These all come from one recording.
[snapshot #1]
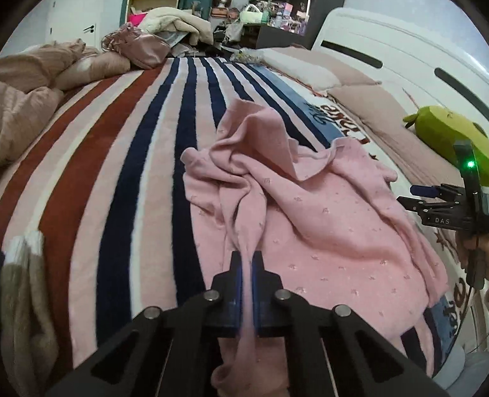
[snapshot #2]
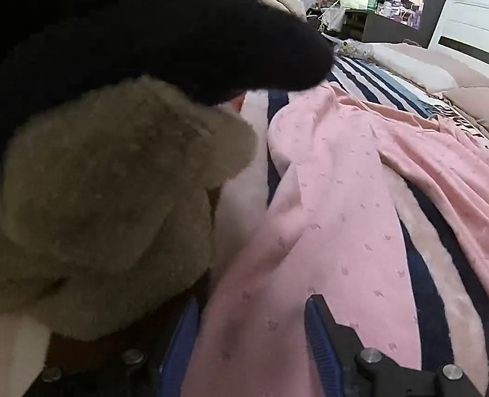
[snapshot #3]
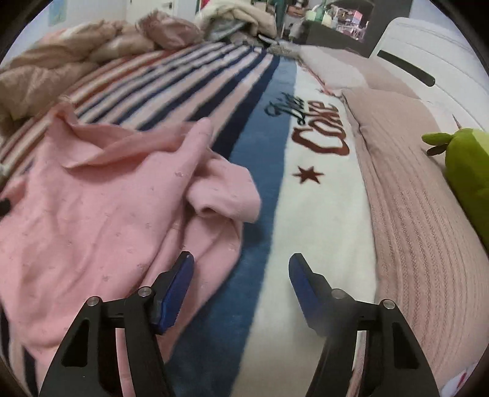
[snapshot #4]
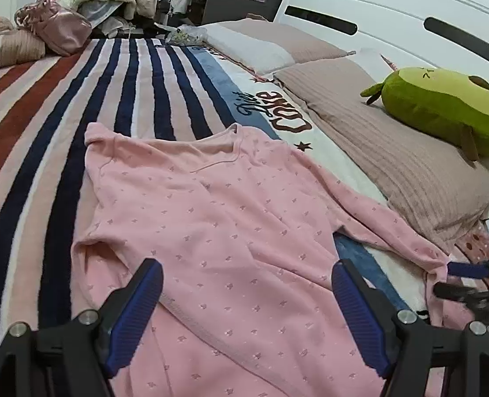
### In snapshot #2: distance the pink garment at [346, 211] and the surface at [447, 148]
Straight line: 11.9 inches.

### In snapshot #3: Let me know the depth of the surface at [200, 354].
That's 4.2 inches.

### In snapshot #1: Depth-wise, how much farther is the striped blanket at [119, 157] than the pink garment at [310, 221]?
My estimate is 2.1 inches.

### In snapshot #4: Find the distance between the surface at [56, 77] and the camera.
The surface at [56, 77] sits about 20.7 inches away.

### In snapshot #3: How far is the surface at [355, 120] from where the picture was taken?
Estimated at 12.3 inches.

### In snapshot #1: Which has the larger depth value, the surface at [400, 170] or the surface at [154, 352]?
The surface at [400, 170], I'd say.

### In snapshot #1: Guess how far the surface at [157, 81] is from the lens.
19.1 inches or so.

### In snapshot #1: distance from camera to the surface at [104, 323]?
3.8 inches or so.

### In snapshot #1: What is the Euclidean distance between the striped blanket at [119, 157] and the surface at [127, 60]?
Approximately 24.2 inches.

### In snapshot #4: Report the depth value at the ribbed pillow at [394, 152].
Around 16.8 inches.

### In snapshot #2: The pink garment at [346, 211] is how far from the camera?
Depth: 6.7 inches.

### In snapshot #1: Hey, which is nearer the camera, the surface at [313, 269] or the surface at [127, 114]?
The surface at [313, 269] is closer to the camera.

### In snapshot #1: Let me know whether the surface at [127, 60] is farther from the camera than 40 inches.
no

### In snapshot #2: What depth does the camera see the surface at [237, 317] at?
4.1 inches, roughly.

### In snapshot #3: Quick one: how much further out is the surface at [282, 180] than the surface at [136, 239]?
Looks like 3.5 inches.

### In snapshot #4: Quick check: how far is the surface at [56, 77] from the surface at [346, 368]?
31.6 inches or so.

